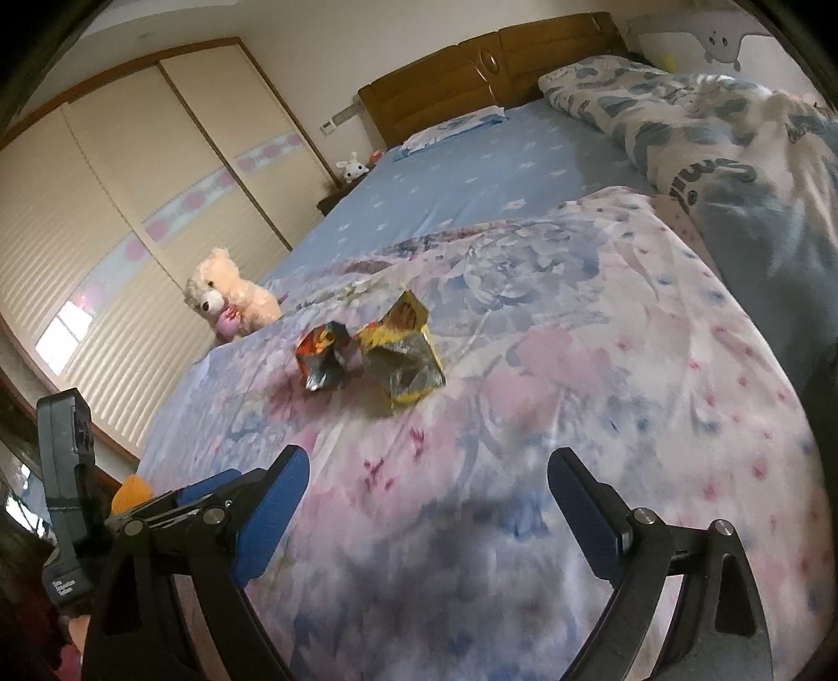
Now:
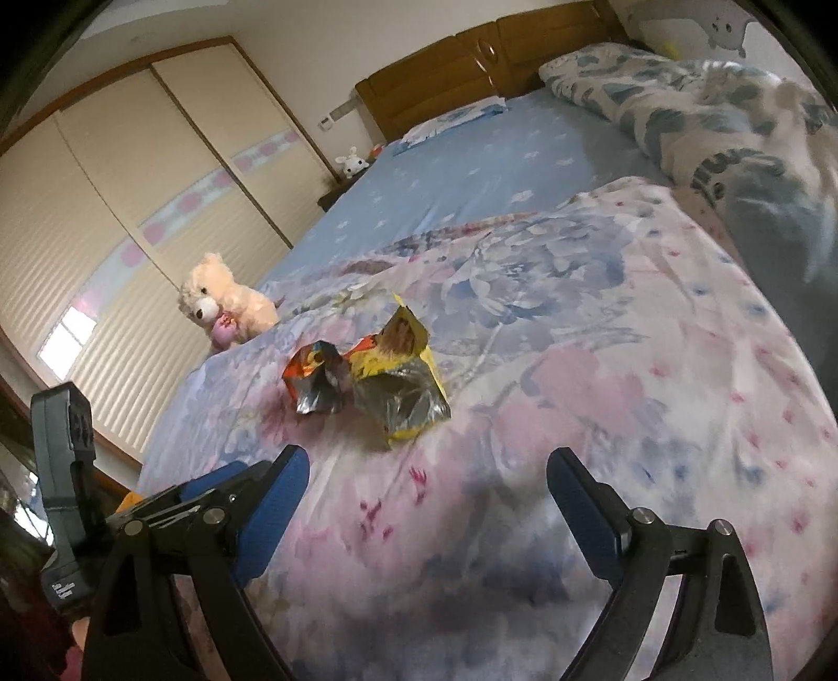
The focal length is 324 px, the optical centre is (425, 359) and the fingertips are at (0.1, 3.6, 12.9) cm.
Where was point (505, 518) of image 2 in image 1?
[492, 464]
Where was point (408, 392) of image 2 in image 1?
[409, 368]
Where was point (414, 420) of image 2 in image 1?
[413, 388]
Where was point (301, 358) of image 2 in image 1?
[314, 337]
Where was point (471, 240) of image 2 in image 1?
[466, 241]
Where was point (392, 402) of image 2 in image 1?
[394, 376]
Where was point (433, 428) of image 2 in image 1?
[430, 395]
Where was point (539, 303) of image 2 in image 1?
[523, 293]
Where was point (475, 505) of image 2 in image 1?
[466, 456]
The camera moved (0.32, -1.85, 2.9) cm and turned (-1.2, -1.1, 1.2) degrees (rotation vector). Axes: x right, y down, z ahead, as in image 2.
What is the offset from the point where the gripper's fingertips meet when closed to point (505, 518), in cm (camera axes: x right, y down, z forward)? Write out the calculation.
Match in image 1: (492, 464)
Lens distortion: too large to triangulate
Estimated depth ≈ 11.8 cm
Right of the camera ≈ 3.2 cm
Down from the camera ≈ 6.5 cm
Offset = (right, down, depth) - fingertips = (3.2, 6.5, 11.8) - (0.1, 3.6, 12.9) = (3.1, 2.9, -1.1) cm
Between the fingers? no
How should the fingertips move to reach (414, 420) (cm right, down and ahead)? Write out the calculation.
Match in image 1: (413, 388)
Lens distortion: small
Without the rotation = (413, 388) rotated by (1.2, 1.1, -1.2) degrees = (420, 381)
Shift in y = 381 - 420 = -39 px
Pixels from centre = 381 - 359 = 22 px
Depth = (focal length × move down - pixels from centre × move ahead) / shift = (324 × (-1.85) - 22 × 2.9) / (-39) = (-599.4 - 63.8) / (-39) = -663.2 / (-39) = 17.0 cm
Right of the camera = (x - centre x) × depth / focal length = (414 - 425) × 17.0 / 324 = -0.6 cm
Down from the camera = (y - centre y) × depth / focal length = (420 - 359) × 17.0 / 324 = 3.2 cm
Offset = (right, down, depth) - fingertips = (-0.6, 3.2, 17.0) - (0.1, 3.6, 12.9) = (-0.7, -0.4, 4.1) cm
Between the fingers? no
